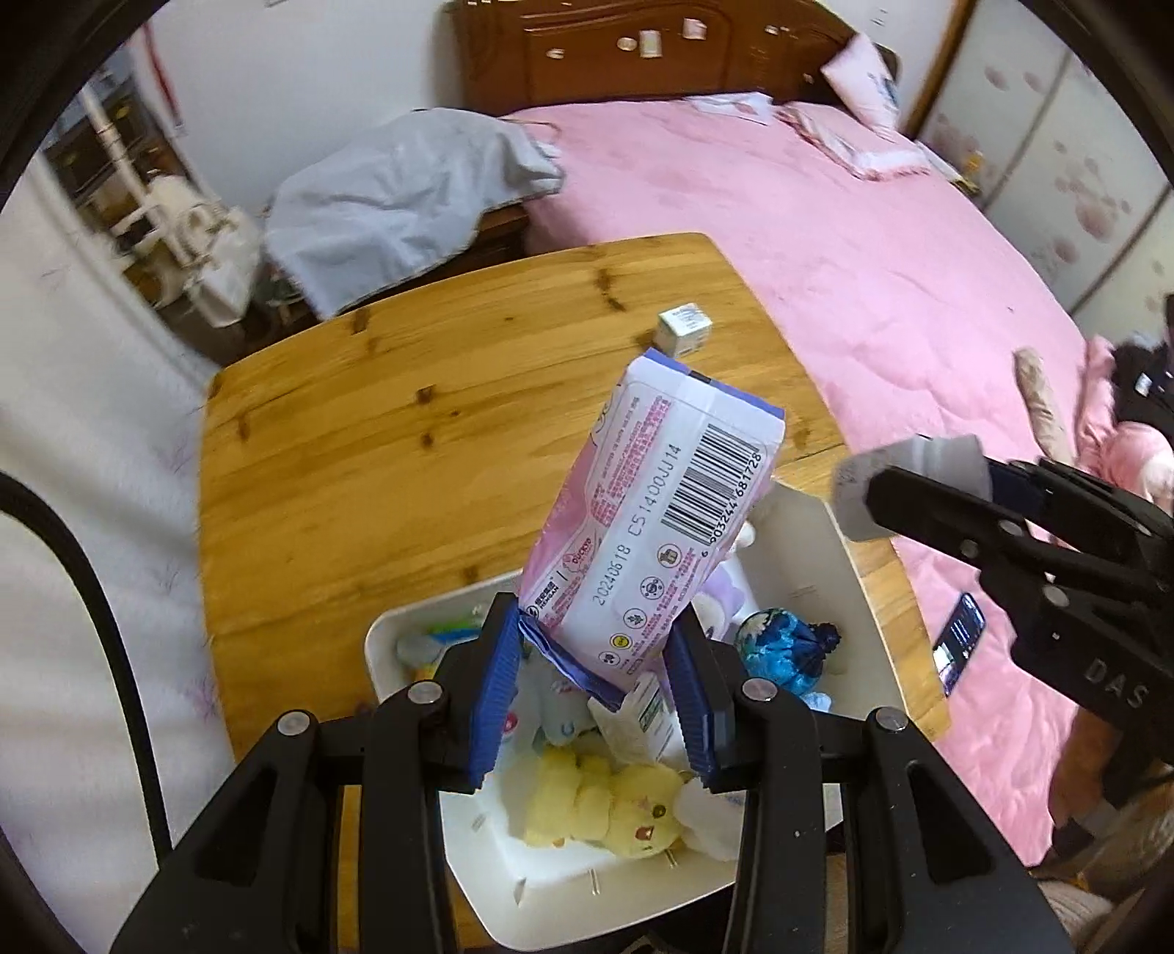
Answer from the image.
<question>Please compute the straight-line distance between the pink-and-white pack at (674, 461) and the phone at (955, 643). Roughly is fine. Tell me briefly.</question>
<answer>Close to 65 cm.</answer>
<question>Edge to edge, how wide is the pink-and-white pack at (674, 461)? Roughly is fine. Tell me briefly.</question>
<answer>I'd say 4 cm.</answer>
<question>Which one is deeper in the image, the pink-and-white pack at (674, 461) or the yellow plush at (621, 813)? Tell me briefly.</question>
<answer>The yellow plush.</answer>
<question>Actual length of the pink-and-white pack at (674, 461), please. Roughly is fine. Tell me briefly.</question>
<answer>close to 7 cm</answer>
